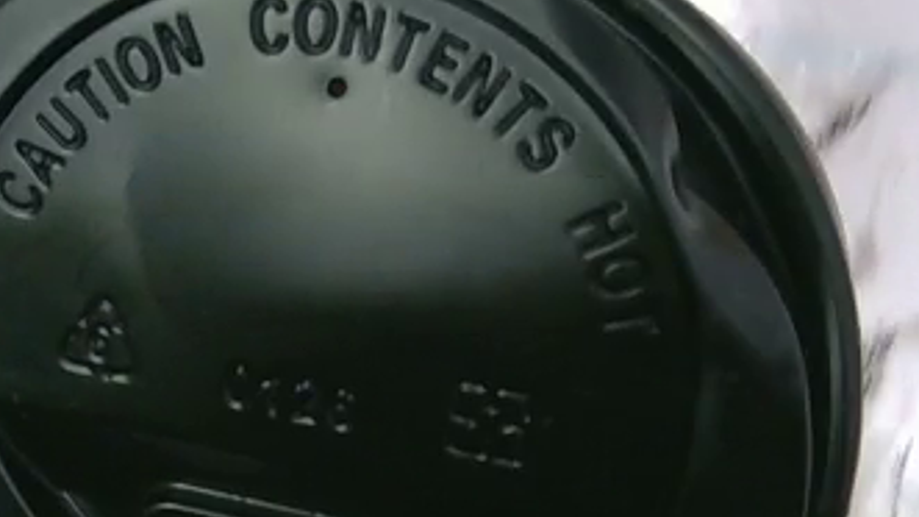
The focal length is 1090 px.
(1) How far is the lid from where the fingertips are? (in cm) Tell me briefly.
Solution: 7 centimeters away.
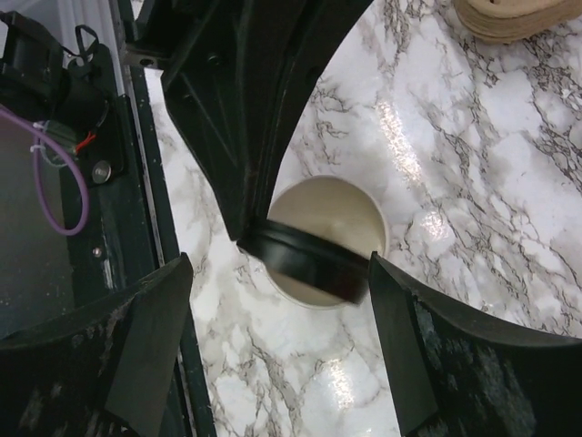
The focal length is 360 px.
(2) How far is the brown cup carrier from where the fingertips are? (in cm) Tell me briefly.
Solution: 27 centimeters away.
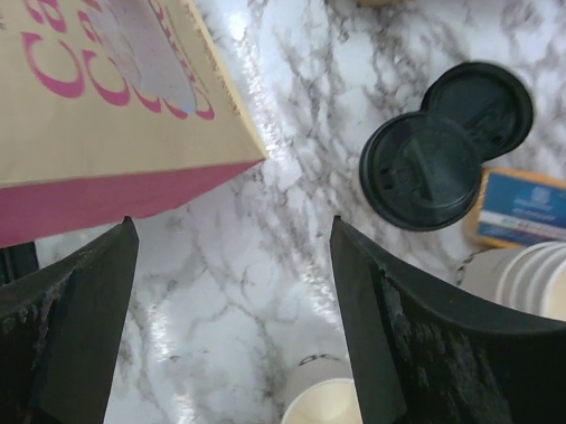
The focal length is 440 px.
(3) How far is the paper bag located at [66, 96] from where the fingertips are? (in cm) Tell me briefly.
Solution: 11 centimeters away.
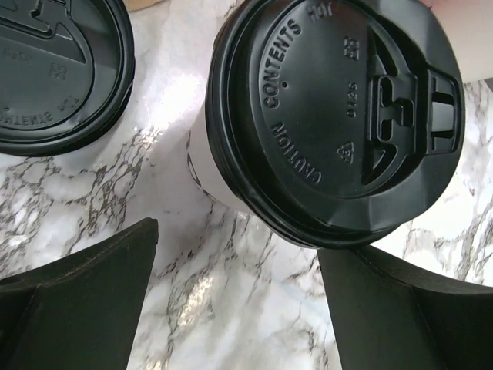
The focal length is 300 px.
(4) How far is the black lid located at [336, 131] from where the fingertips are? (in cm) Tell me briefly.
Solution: 8 centimeters away.
